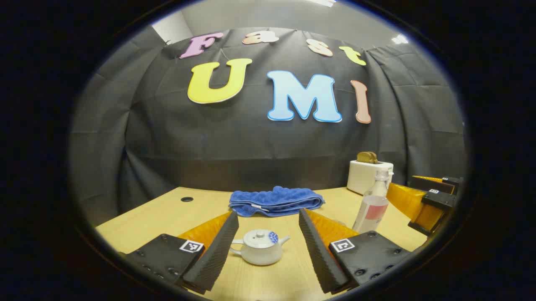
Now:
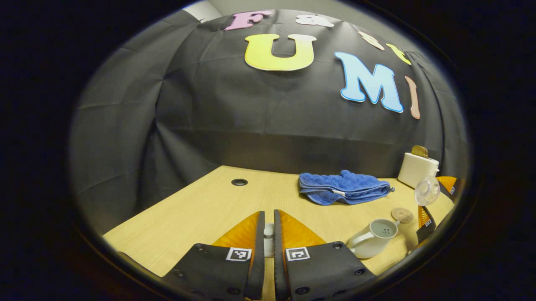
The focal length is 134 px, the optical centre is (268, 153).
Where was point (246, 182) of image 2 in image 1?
[192, 199]
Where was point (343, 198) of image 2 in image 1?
[261, 211]
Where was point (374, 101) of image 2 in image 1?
[304, 116]
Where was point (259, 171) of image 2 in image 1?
[206, 190]
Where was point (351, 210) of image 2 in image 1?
[271, 221]
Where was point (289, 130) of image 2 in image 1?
[222, 154]
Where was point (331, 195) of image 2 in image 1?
[251, 208]
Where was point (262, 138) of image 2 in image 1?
[203, 163]
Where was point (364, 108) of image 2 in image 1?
[294, 125]
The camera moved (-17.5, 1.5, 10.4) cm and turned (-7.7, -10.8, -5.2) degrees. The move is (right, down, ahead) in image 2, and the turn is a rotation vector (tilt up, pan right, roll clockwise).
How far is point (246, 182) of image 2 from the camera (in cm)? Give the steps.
In image 1: (192, 199)
Lens distortion: too large to triangulate
Depth ≈ 45.3 cm
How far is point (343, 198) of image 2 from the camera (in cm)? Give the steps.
In image 1: (261, 211)
Lens distortion: too large to triangulate
Depth ≈ 32.3 cm
